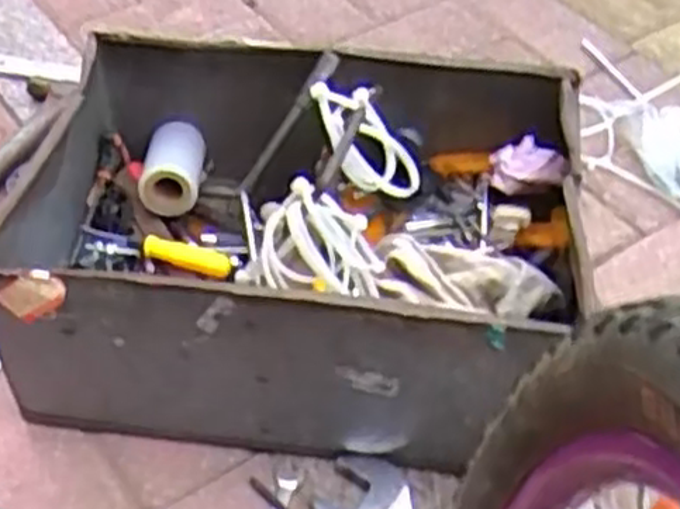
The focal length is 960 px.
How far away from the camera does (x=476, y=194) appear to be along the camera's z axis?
2.624 feet

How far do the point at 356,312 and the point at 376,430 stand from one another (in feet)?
0.435

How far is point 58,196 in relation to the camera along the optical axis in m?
0.794

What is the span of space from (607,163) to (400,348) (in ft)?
1.267

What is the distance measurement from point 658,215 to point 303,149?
13.00 inches

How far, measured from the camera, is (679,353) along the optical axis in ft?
0.925

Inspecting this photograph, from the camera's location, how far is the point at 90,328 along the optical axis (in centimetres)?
63.5

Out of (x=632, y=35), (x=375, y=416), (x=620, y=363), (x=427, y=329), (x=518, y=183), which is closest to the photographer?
(x=620, y=363)

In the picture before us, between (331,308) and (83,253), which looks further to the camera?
(83,253)

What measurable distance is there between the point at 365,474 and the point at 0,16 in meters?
0.722

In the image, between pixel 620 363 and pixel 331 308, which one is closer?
pixel 620 363

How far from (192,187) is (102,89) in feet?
0.368

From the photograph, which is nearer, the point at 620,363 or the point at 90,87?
the point at 620,363

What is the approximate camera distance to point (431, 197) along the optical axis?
800 mm

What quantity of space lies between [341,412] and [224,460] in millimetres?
105

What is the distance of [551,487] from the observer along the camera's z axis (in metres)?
0.405

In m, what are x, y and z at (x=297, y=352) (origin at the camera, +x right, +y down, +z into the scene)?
(-0.028, 0.064, 0.630)

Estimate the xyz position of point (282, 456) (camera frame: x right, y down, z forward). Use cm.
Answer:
(-4.3, 15.1, 71.9)

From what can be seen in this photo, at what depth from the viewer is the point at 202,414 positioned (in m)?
0.692

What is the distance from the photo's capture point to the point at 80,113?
0.807 meters

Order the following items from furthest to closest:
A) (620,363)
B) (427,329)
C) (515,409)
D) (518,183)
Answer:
(518,183), (427,329), (515,409), (620,363)

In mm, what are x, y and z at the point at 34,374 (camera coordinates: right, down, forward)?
(-221, 87, 689)

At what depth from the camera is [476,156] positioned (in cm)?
81.6
